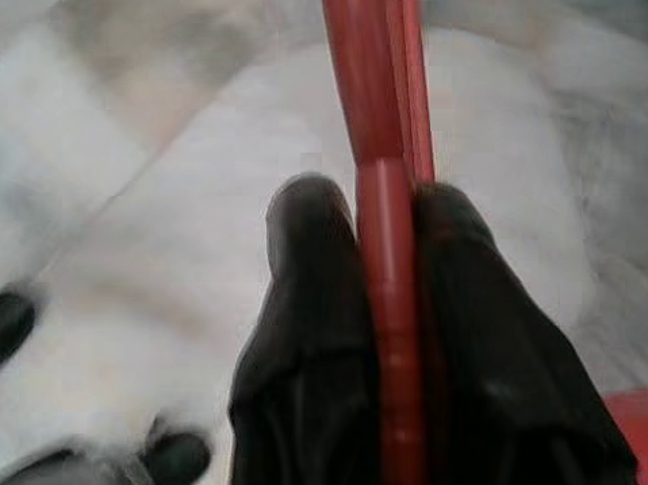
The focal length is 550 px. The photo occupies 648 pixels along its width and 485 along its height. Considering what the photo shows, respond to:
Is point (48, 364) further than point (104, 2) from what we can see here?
No

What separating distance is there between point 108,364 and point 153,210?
20.4cm

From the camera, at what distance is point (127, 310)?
677mm

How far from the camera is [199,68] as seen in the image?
31.31 inches

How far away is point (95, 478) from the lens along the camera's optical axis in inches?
14.62

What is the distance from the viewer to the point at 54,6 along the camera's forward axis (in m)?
0.838

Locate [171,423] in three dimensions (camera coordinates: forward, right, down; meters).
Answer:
(0.644, -0.182, 0.216)

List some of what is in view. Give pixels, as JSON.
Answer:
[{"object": "hanger", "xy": [378, 274]}]

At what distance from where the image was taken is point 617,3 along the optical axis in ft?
3.061

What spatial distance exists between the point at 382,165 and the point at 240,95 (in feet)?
2.445

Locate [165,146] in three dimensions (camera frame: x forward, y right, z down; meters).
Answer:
(0.748, -0.216, -0.132)

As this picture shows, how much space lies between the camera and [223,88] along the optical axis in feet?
2.583

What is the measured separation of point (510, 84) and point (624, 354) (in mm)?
442

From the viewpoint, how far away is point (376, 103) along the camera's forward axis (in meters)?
0.077

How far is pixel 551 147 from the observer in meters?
0.850

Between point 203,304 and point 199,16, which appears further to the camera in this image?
point 199,16

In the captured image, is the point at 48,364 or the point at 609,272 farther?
the point at 609,272

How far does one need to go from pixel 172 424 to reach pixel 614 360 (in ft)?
1.852
